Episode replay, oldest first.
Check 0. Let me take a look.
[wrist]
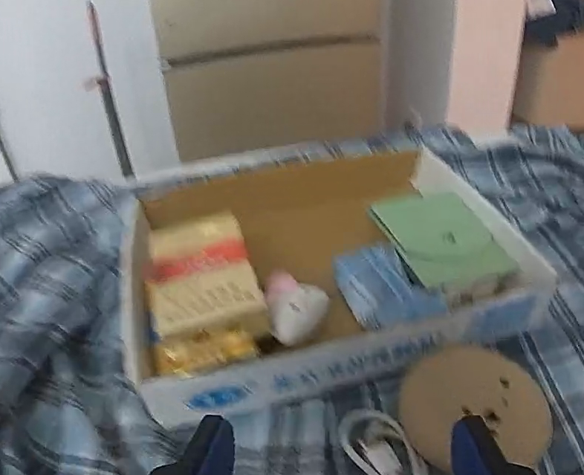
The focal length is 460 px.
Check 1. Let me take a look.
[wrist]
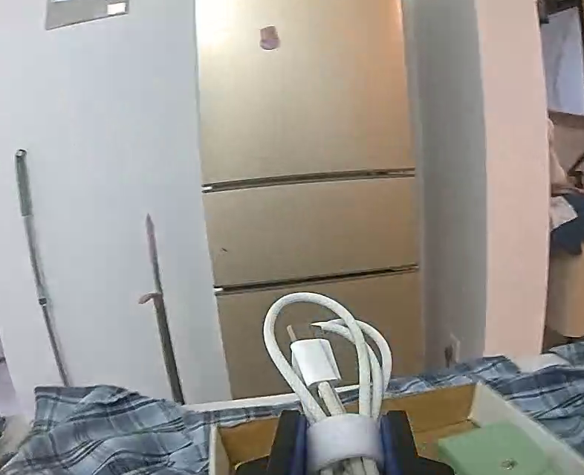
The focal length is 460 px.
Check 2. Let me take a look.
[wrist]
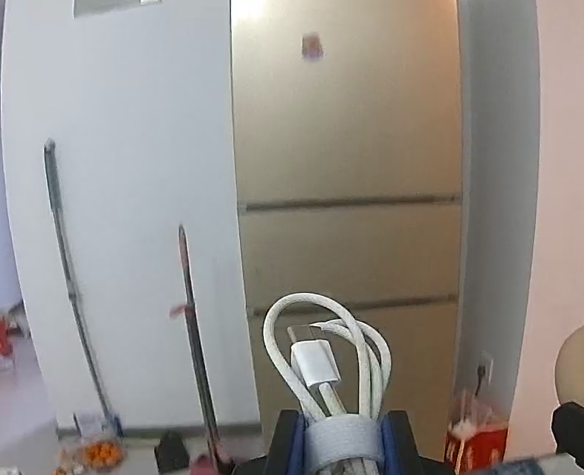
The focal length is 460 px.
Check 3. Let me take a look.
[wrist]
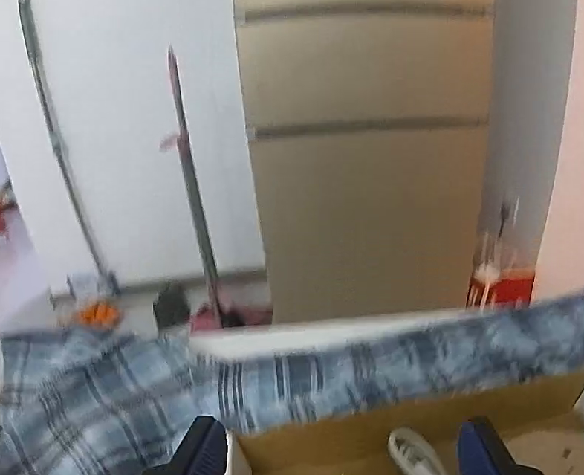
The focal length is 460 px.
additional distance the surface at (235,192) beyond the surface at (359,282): 425 millimetres
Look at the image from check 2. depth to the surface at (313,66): 958 millimetres
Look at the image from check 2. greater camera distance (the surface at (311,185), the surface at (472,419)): the surface at (472,419)
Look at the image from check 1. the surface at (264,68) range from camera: 1046 millimetres
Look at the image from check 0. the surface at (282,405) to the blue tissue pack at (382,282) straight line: 91 millimetres
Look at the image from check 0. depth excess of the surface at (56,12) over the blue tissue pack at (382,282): 975 millimetres
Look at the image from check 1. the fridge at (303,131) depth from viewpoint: 1076 millimetres
